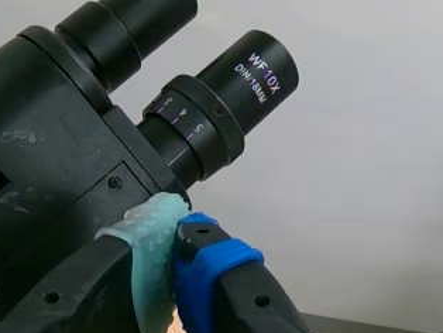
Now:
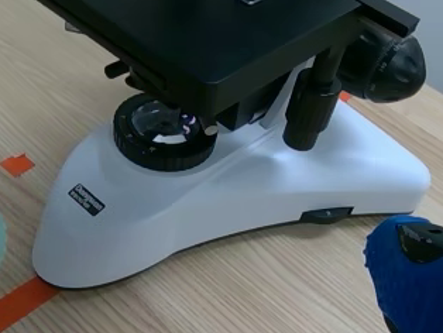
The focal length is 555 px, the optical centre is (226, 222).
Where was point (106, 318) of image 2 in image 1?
out of view
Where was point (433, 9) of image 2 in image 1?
[348, 191]
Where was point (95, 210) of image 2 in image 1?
out of view
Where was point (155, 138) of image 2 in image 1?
out of view
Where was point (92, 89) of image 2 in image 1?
out of view
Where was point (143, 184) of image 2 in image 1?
out of view
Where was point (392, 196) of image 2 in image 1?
out of view
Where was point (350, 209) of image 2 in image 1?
out of view
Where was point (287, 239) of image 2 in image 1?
out of view
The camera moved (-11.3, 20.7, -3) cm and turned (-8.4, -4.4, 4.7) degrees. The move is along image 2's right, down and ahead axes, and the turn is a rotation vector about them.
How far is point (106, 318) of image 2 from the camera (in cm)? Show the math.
Match in image 1: out of view, so can't triangulate
Depth ≈ 34.4 cm
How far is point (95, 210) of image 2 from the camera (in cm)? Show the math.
Match in image 1: out of view, so can't triangulate
Depth ≈ 32.5 cm
